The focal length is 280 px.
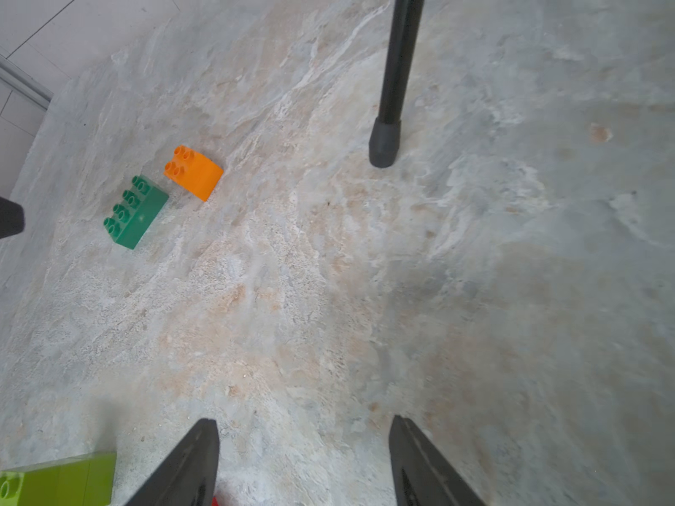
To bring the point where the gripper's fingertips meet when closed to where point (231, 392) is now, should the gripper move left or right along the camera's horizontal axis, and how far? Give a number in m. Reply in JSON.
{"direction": "left", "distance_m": 0.060}

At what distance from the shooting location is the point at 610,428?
122 millimetres

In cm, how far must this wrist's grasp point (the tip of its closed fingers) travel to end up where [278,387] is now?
8.5

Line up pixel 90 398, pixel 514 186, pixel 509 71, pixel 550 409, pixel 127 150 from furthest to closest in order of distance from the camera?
1. pixel 127 150
2. pixel 90 398
3. pixel 509 71
4. pixel 514 186
5. pixel 550 409

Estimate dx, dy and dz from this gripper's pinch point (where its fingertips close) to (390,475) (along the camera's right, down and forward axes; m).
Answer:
(0.037, 0.045, 0.046)

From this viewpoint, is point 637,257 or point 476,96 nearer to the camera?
point 637,257

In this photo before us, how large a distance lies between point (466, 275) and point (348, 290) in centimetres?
6.4

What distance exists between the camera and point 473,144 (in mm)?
180

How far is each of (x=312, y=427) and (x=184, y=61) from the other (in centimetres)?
41.5

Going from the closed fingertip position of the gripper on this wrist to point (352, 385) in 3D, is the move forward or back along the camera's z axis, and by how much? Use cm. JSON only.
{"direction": "forward", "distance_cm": 6.5}

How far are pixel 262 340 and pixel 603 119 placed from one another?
21.5 centimetres

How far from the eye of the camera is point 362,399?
0.153 metres

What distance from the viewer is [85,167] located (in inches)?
14.52

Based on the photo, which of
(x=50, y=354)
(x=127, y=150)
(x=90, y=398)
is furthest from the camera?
(x=127, y=150)

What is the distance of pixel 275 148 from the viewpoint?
0.786 ft

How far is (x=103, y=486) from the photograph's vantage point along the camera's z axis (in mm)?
178

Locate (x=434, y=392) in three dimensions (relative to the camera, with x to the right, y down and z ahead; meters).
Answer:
(0.046, 0.064, 0.144)

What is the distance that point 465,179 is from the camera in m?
0.175

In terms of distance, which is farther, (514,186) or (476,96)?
(476,96)

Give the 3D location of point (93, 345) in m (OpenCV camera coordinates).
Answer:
(-0.237, 0.083, 0.244)

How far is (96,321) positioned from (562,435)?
0.357 meters

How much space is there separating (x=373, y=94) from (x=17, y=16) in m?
0.635

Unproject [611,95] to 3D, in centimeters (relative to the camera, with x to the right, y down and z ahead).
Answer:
(13.3, -7.2, 16.3)

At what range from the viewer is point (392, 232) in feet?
0.588

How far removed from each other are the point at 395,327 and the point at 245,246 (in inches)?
4.96

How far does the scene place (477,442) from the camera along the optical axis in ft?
0.433

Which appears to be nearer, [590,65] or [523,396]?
[523,396]
